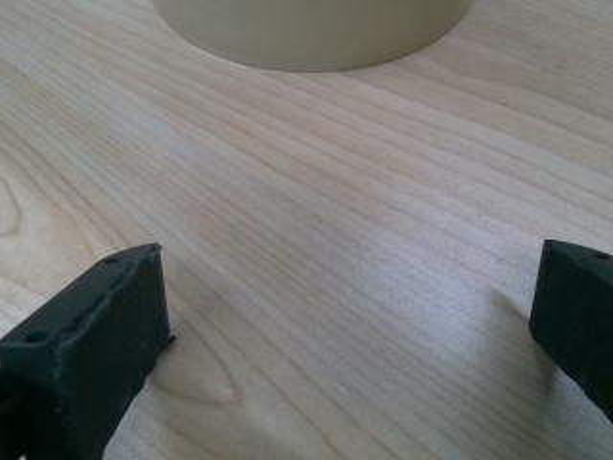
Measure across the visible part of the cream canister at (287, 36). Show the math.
Real span ≈ 9.2 cm
Endpoints: (181, 36), (443, 36)
Span in pixels = 443 − 181 = 262 px
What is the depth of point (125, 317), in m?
0.067
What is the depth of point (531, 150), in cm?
12.5
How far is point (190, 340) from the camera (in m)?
0.098
